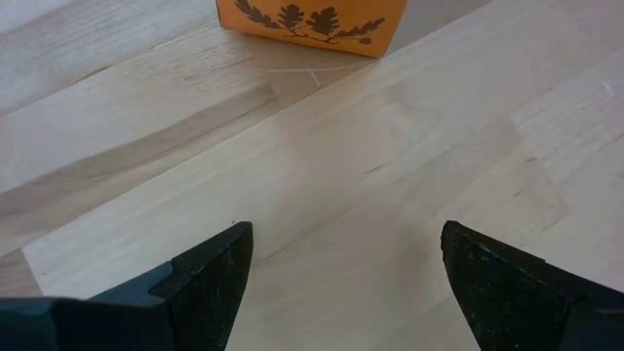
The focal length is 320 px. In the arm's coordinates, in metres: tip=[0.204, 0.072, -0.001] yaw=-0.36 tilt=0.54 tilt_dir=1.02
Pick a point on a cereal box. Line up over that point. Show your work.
Cereal box: at (312, 19)
Where the gripper would land: (336, 234)
Gap right in the picture ≈ -0.012 m
Gap up in the picture ≈ 0.077 m
Picture right, in the arm's axes = (cos(yaw), sin(yaw)) = (cos(-0.36), sin(-0.36)) = (0.936, -0.352)
Picture up, in the arm's axes = (-sin(yaw), cos(yaw)) = (0.352, 0.936)
Move = gap right · picture right + gap up · picture up = -0.012 · (0.936, -0.352) + 0.077 · (0.352, 0.936) = (0.016, 0.076) m
Target = tip + move = (0.204, 0.072) + (0.016, 0.076) = (0.220, 0.148) m
Length of the move = √(0.016² + 0.076²) = 0.078 m
Lined up already (within 0.02 m)? 0.078 ≥ 0.02, so no
